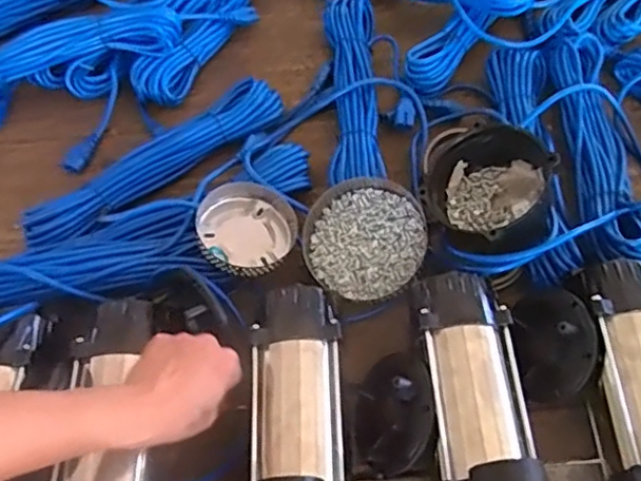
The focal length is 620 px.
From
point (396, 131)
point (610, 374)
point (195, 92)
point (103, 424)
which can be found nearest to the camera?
point (103, 424)

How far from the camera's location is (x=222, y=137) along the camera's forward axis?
0.802m

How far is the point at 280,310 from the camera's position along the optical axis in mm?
589

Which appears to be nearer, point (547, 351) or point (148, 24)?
point (547, 351)

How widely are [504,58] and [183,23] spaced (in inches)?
18.29

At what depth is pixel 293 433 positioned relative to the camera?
527 millimetres

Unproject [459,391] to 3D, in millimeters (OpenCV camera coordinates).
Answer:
(121, 132, 530)

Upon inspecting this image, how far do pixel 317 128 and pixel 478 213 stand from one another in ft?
0.921

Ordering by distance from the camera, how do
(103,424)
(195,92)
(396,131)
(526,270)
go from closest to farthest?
(103,424), (526,270), (396,131), (195,92)

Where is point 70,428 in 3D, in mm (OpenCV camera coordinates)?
(-171, 129, 436)

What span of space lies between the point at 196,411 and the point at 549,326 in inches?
13.07

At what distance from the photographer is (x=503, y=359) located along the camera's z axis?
550 mm

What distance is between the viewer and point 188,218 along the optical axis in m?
0.716

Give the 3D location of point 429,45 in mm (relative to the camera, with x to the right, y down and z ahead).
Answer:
(147, -262, 823)

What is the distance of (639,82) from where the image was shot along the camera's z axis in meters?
0.762

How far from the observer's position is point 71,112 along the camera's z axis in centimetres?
90.8

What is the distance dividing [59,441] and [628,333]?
469 mm

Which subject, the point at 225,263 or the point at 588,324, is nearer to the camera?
the point at 588,324

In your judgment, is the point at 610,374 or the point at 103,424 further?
the point at 610,374

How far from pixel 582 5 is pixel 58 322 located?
781 millimetres

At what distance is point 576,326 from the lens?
55.7 centimetres

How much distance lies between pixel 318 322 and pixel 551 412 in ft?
0.835

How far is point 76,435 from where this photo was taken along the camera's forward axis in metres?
0.440
